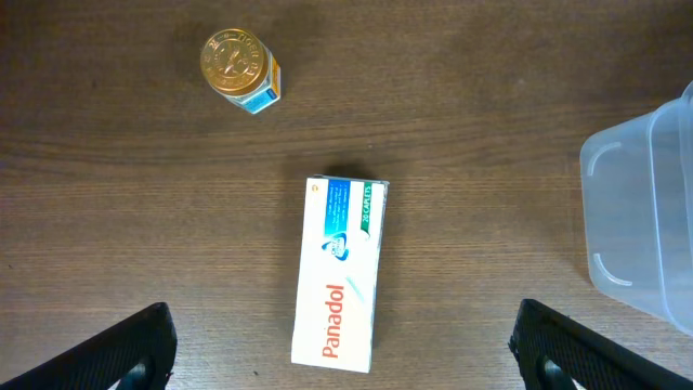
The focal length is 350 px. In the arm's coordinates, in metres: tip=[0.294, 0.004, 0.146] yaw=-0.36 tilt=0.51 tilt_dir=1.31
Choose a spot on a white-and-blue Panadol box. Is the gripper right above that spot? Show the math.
White-and-blue Panadol box: at (344, 200)
Where the gripper would land: (357, 261)
Gap right in the image ≈ -0.008 m
Gap up in the image ≈ 0.038 m
Image right, in the arm's axes = (cos(yaw), sin(yaw)) = (cos(-0.36), sin(-0.36)) = (0.936, -0.352)
Image up, in the arm's axes = (-sin(yaw), cos(yaw)) = (0.352, 0.936)
Move = gap right * image right + gap up * image up = -0.008 * (0.936, -0.352) + 0.038 * (0.352, 0.936) = (0.006, 0.038) m
New position = tip + move = (0.294, 0.004) + (0.006, 0.038) = (0.300, 0.042) m
Distance to move = sqrt(0.006^2 + 0.038^2) = 0.038 m
Lined up (within 0.02 m)? 0.038 >= 0.02, so no
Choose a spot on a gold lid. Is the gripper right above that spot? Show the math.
Gold lid: at (234, 63)
Where the gripper would land: (357, 261)
Gap right in the image ≈ -0.073 m
Gap up in the image ≈ 0.118 m
Image right, in the arm's axes = (cos(yaw), sin(yaw)) = (cos(-0.36), sin(-0.36)) = (0.936, -0.352)
Image up, in the arm's axes = (-sin(yaw), cos(yaw)) = (0.352, 0.936)
Move = gap right * image right + gap up * image up = -0.073 * (0.936, -0.352) + 0.118 * (0.352, 0.936) = (-0.027, 0.136) m
New position = tip + move = (0.294, 0.004) + (-0.027, 0.136) = (0.267, 0.140) m
Distance to move = sqrt((-0.027)^2 + 0.136^2) = 0.139 m
Lined up (within 0.02 m)? 0.139 >= 0.02, so no
